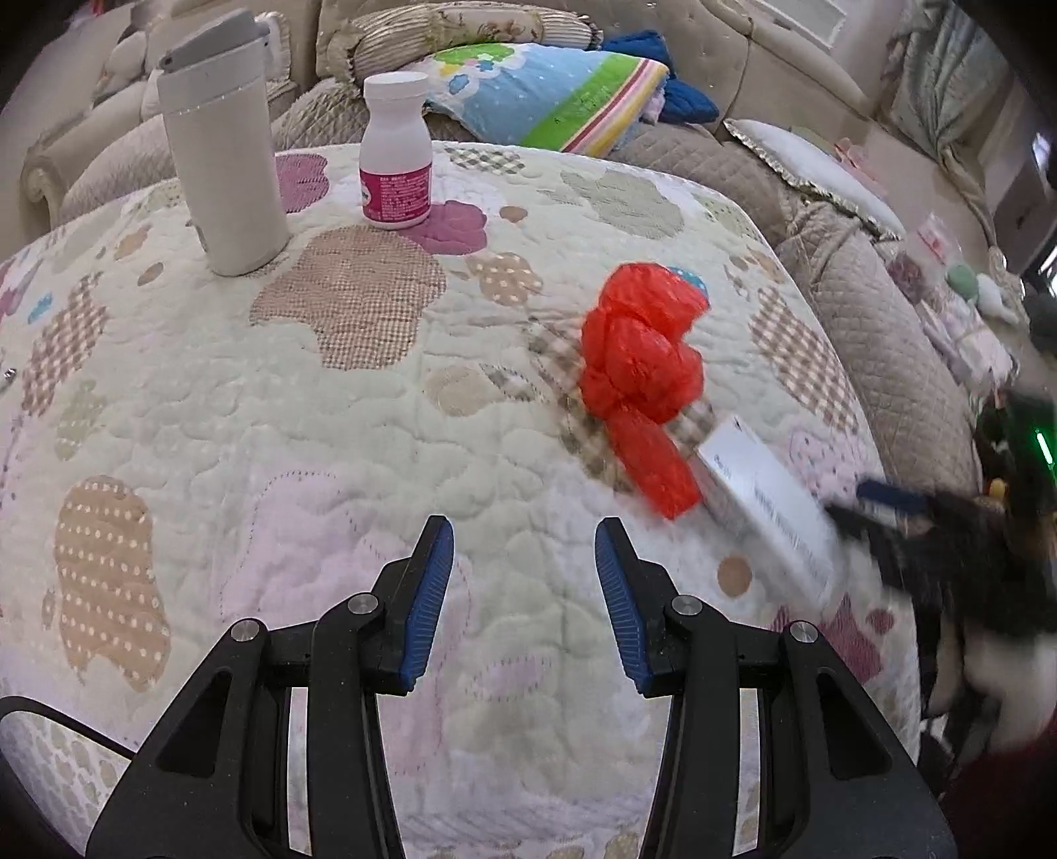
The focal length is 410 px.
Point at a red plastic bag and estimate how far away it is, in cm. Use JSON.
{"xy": [640, 377], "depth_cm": 16.7}
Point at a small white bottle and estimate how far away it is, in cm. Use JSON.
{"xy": [398, 147], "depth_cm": 19.5}
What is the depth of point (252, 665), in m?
0.055
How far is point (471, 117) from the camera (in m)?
0.608
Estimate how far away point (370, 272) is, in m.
0.221
